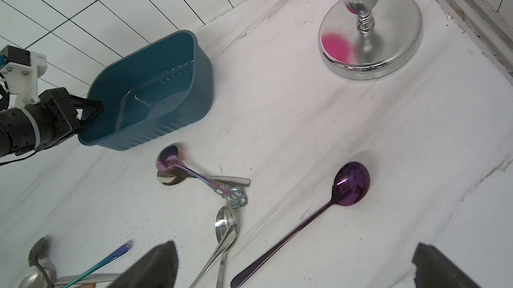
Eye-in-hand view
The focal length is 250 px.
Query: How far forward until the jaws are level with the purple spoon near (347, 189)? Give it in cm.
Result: Looks like 15 cm.
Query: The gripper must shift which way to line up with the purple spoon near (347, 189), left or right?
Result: It's right for the purple spoon near (347, 189).
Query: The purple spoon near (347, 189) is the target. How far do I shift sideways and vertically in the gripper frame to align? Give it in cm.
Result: Go 6 cm to the right and 10 cm down.
